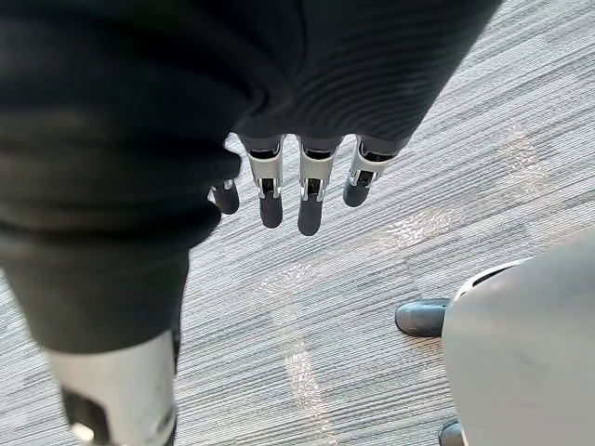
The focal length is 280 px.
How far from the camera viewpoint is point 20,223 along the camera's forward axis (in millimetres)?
42

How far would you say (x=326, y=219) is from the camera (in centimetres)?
60.9

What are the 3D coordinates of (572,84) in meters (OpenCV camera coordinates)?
(0.527, -0.278, 0.508)

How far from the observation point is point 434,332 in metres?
0.478

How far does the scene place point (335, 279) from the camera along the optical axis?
1.901ft

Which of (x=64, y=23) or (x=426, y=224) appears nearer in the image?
(x=64, y=23)

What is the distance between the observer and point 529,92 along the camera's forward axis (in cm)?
53.1

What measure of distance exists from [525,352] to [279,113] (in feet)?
0.626

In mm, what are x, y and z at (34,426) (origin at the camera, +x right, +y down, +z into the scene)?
(-796, 607, 846)

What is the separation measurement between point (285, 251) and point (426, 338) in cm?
32.0

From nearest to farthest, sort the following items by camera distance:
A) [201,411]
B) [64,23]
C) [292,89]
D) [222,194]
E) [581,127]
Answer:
[64,23]
[292,89]
[222,194]
[581,127]
[201,411]

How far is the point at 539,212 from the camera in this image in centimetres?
48.7

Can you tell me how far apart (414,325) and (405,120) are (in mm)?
498

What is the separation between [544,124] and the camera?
511 mm

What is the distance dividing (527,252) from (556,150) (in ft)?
0.636

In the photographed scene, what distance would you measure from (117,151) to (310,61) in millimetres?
37

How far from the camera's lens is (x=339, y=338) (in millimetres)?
554

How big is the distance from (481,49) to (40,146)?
0.780 metres

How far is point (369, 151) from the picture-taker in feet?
0.370

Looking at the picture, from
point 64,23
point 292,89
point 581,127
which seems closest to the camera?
point 64,23

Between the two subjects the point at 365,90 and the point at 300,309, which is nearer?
the point at 365,90

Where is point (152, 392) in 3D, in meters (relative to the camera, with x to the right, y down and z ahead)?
(-0.030, 0.035, 0.061)

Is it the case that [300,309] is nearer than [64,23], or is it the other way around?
[64,23]
